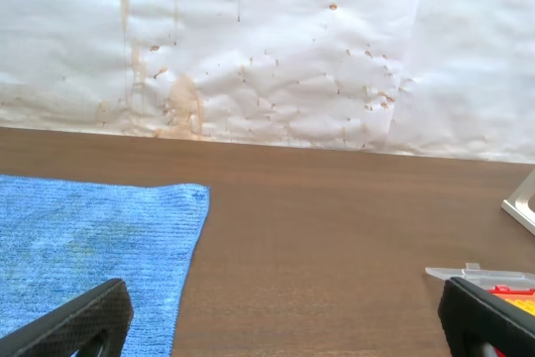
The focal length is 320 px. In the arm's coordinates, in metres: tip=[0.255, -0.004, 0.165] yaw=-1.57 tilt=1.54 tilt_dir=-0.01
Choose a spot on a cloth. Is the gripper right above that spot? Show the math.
Cloth: pixel (64, 234)
Going straight down, the gripper lands: below the picture
Offset right in the picture ≈ -0.230 m
Offset up in the picture ≈ 0.198 m
Picture right, in the arm's axes = (cos(yaw), sin(yaw)) = (cos(-1.57), sin(-1.57)) = (0.001, -1.000)
Picture up, in the arm's axes = (-sin(yaw), cos(yaw)) = (1.000, 0.001)
Move = offset right · picture right + offset up · picture up = -0.230 · (0.001, -1.000) + 0.198 · (1.000, 0.001) = (0.198, 0.230) m
Goal = tip + move = (0.255, -0.004) + (0.198, 0.230) = (0.453, 0.226) m
Length of the move = √(0.198² + 0.230²) = 0.303 m
Lined up (within 0.02 m)? 0.303 ≥ 0.02, so no
